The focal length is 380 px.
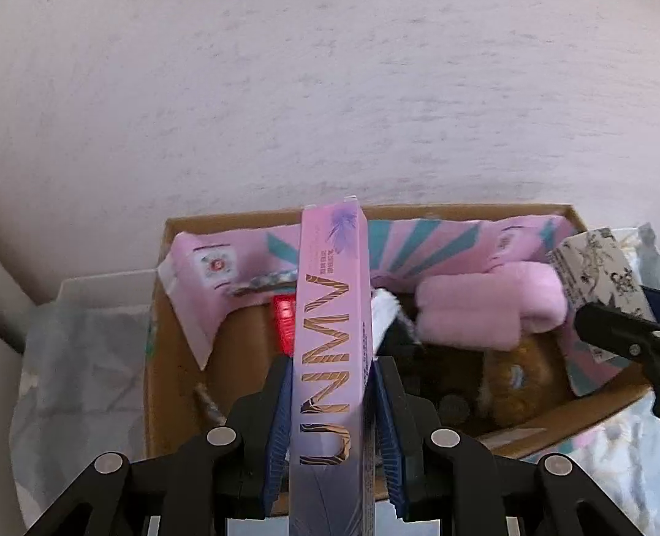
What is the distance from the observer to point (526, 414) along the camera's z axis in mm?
249

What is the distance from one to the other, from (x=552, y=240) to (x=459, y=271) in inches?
3.96

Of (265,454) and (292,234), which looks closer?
(265,454)

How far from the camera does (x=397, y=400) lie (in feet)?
0.301

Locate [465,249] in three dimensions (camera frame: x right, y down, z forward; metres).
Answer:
(0.113, -0.017, 0.300)

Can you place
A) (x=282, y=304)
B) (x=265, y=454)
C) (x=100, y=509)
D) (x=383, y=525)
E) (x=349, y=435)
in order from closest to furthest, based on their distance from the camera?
1. (x=100, y=509)
2. (x=265, y=454)
3. (x=349, y=435)
4. (x=383, y=525)
5. (x=282, y=304)

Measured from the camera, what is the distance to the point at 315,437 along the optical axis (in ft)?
0.334

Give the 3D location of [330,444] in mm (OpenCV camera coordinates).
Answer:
(0, 51, 100)

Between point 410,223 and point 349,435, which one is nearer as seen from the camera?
point 349,435

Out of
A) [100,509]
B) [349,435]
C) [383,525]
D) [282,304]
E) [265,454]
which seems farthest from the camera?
[282,304]

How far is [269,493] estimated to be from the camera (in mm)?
68

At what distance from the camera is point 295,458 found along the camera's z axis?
100 mm

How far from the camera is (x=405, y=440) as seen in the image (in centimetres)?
7.6

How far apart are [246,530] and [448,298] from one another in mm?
241

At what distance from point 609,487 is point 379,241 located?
315mm

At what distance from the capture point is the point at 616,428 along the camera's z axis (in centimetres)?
26.7

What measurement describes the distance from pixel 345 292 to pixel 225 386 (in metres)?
0.195

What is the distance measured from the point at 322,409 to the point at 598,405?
0.251 meters

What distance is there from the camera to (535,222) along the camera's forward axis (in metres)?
0.298

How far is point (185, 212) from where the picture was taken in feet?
1.063

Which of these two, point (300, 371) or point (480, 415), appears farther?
point (480, 415)

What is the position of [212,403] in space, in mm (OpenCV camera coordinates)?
(-90, 103, 265)
